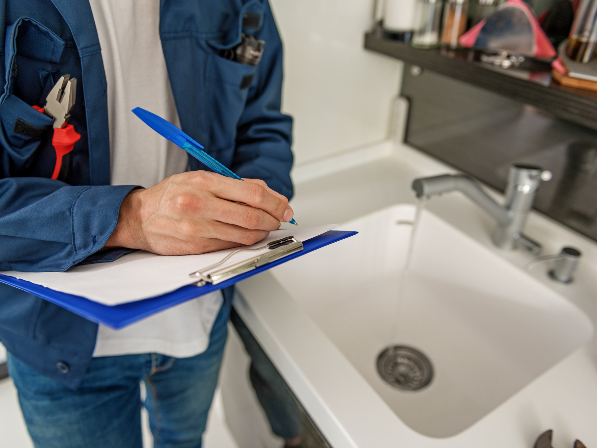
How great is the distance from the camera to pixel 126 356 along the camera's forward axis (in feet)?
2.73

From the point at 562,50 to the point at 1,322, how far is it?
1129 millimetres

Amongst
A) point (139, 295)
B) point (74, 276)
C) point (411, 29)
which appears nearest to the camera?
point (139, 295)

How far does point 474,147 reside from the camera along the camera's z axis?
1173 millimetres

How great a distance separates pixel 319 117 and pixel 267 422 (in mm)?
805

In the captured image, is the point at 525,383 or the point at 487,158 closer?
the point at 525,383

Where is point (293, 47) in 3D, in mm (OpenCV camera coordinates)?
(-11, -433, 1056)

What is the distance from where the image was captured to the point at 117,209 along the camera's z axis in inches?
20.9

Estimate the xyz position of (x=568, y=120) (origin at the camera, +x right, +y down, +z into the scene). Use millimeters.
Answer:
(583, -223, 932)

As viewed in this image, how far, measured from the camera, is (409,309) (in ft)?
3.68

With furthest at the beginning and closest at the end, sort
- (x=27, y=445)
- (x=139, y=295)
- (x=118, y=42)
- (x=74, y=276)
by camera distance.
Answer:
(x=27, y=445), (x=118, y=42), (x=74, y=276), (x=139, y=295)

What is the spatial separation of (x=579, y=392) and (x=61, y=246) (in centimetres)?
82

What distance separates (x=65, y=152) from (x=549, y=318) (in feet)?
3.22

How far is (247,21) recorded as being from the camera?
2.41 feet

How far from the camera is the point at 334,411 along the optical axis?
670 millimetres

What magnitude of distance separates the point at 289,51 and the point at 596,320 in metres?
0.89

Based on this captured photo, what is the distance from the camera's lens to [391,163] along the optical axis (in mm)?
1383

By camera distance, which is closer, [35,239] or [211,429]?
[35,239]

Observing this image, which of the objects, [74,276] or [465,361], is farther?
[465,361]

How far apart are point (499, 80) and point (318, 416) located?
724 millimetres

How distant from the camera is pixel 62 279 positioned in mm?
480

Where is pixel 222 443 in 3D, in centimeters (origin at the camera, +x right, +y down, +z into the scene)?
(-27, 77, 152)

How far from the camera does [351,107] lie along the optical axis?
126cm
